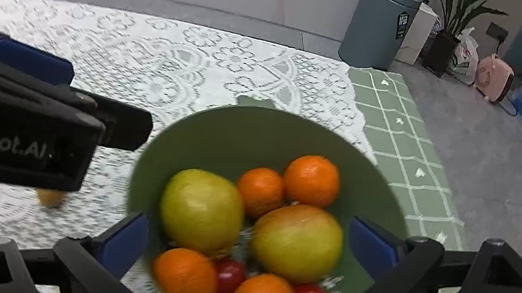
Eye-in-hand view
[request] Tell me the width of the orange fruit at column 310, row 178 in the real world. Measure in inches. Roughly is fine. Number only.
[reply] 2
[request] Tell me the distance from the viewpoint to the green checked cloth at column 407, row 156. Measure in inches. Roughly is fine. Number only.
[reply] 17
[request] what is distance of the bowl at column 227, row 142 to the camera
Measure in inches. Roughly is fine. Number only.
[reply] 12
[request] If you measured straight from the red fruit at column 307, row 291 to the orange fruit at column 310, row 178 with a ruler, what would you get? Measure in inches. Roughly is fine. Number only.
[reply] 3
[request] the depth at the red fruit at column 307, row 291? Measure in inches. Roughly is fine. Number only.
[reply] 9
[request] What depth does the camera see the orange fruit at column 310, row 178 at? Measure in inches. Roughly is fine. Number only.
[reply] 11
